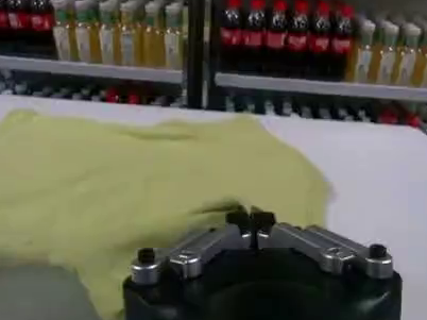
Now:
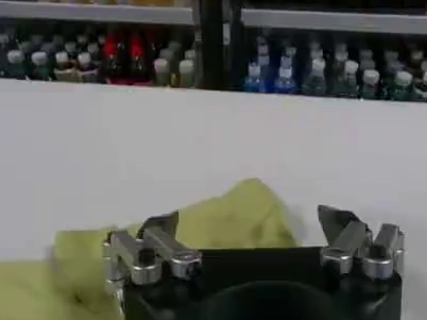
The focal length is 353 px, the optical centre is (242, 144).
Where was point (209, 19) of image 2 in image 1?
[193, 78]
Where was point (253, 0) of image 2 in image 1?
[223, 69]
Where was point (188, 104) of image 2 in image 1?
[192, 116]
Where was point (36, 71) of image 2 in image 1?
hidden
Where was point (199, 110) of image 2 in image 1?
[199, 119]
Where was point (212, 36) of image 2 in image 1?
[194, 90]
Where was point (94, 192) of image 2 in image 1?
[150, 147]
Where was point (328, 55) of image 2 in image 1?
[278, 109]
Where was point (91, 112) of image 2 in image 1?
[137, 117]
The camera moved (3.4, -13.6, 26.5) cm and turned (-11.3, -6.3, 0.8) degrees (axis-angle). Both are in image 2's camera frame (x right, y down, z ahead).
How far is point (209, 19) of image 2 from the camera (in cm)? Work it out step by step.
Match in image 1: (193, 78)
Lens distortion: small
With the camera's turn undone = (193, 78) rotated by (11.3, 6.3, -0.8) degrees = (229, 4)
Shift in x = 229 - 209 = 20 px
Pixels from centre = 229 - 242 = -13 px
Depth = (focal length * move right - pixels from centre * move ahead) / shift = (353 * 3.4 - (-13) * 26.5) / 20 = (1200.2 - (-344.5)) / 20 = 1544.7 / 20 = 77.2 cm
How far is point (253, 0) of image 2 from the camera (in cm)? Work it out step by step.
Match in image 1: (223, 69)
Lens distortion: small
With the camera's turn undone = (223, 69) rotated by (11.3, 6.3, -0.8) degrees = (260, -8)
Shift in y = -8 - 0 = -8 px, too small to triangulate
Depth ≈ 81.8 cm
